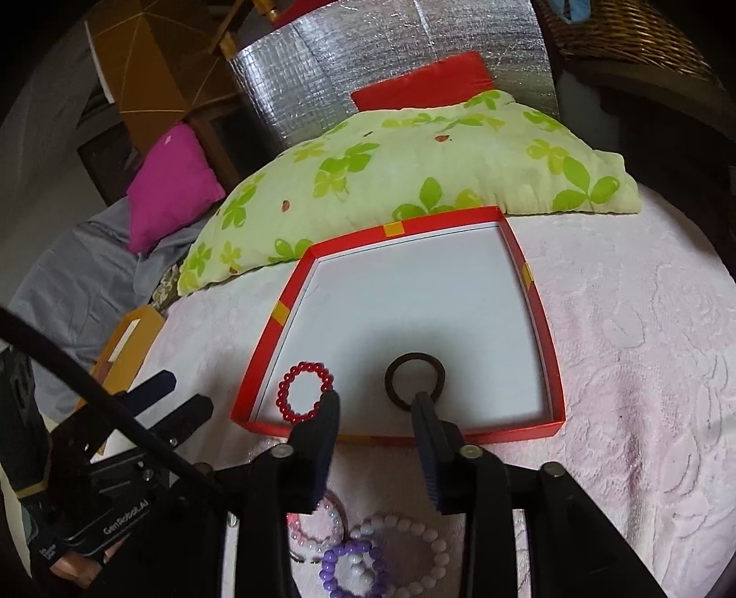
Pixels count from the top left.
camera-to-point at [341, 202] distance (inches): 14.5
true distance the point at [520, 430] to the point at [278, 391] (inches): 8.2
depth reading for the point at [402, 373] (inches): 8.9
viewer distance to the point at [469, 179] (inches): 12.0
the point at [278, 391] distance to camera (inches): 10.0
farther from camera (the point at [554, 178] vs the point at [520, 430]): point at [554, 178]
